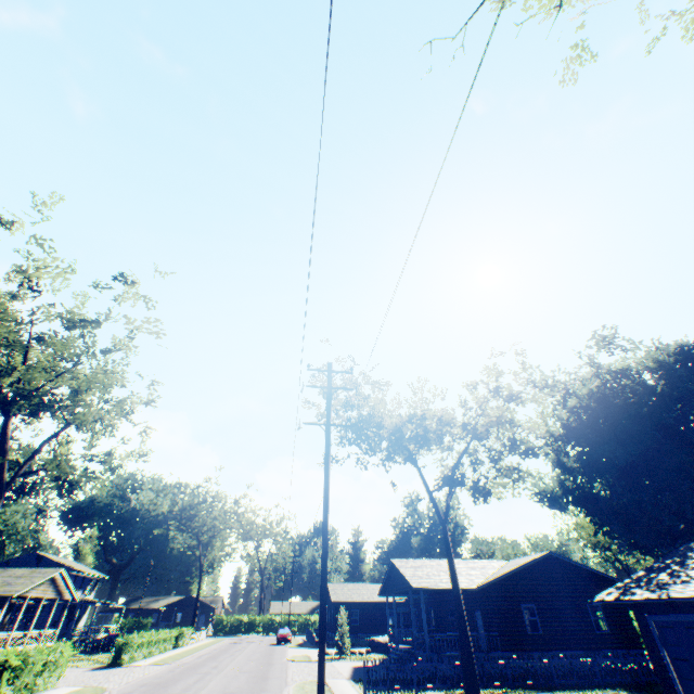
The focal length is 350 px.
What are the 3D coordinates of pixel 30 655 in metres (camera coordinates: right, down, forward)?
(-14.92, 14.56, 16.38)

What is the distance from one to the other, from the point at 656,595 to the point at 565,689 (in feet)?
33.6

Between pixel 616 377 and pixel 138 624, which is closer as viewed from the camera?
pixel 616 377

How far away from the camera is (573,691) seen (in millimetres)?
16781

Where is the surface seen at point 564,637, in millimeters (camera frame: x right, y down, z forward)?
(14558, 19422, 23234)

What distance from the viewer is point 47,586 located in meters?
32.0

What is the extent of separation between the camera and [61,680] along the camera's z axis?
21016mm

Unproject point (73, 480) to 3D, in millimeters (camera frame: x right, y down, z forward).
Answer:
(-17162, 8394, 21750)

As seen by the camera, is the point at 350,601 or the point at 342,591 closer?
the point at 350,601

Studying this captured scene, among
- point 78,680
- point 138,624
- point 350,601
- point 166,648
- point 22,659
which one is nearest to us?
point 22,659

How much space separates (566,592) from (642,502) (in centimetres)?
1379

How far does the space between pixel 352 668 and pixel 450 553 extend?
13735 millimetres

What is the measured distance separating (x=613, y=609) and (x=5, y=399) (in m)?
42.4

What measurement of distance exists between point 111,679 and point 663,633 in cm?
2860

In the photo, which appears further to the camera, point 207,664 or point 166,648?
point 166,648

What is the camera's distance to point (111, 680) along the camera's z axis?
20469 mm

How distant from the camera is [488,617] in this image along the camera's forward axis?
2406 cm

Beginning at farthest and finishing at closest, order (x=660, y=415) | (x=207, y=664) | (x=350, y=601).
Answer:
(x=350, y=601), (x=660, y=415), (x=207, y=664)

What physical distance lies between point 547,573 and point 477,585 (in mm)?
5715

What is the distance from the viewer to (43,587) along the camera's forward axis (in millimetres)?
31594

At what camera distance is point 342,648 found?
31.2 metres

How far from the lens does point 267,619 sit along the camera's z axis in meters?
68.8

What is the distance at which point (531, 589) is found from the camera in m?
24.7
